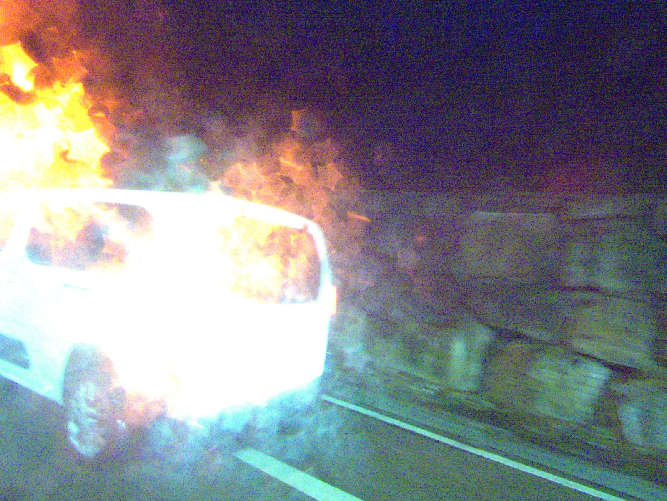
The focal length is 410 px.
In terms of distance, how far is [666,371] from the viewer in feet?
13.5

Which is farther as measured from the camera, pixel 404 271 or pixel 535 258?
pixel 404 271

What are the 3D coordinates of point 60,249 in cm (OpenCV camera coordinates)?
(-195, -1, 299)

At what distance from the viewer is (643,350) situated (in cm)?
413

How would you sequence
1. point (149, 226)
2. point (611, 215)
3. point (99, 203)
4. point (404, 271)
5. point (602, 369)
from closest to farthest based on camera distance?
point (149, 226) → point (99, 203) → point (602, 369) → point (611, 215) → point (404, 271)

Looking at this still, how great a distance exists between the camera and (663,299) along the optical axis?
426cm

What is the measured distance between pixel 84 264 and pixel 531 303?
14.7 feet

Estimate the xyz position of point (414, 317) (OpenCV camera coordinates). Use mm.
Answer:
(1117, 886, 5623)

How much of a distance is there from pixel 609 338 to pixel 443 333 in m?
1.79

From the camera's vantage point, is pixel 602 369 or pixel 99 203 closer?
pixel 99 203

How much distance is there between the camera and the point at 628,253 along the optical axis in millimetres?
4372

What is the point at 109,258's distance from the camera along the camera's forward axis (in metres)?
2.78

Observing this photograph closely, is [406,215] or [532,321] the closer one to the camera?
[532,321]

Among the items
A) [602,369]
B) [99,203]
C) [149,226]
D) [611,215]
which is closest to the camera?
[149,226]

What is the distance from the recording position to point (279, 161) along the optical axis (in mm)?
12616

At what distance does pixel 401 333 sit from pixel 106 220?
12.6ft

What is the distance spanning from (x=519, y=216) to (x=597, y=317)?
1429mm

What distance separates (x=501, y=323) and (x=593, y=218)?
5.12 ft

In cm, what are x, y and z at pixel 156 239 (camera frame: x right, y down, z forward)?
(-108, -7, 254)

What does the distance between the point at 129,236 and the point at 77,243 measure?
47cm

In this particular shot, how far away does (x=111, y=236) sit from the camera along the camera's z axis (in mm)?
2979

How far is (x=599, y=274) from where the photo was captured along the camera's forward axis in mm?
4482

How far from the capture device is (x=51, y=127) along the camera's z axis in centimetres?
1881
